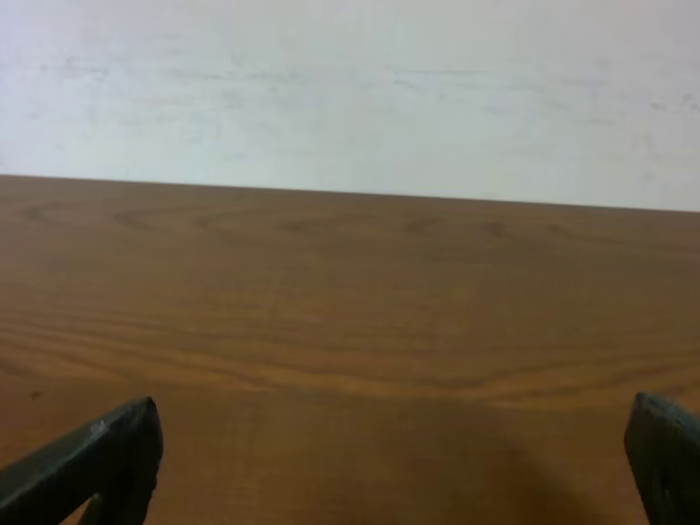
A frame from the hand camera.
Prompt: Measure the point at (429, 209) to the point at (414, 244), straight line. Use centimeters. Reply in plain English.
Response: It comes to 9.1cm.

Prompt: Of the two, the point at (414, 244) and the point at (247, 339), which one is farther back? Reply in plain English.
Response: Farther: the point at (414, 244)

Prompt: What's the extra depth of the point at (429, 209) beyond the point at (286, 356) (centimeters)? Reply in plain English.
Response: About 21.6cm.

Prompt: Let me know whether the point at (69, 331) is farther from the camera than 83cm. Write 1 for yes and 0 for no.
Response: 0

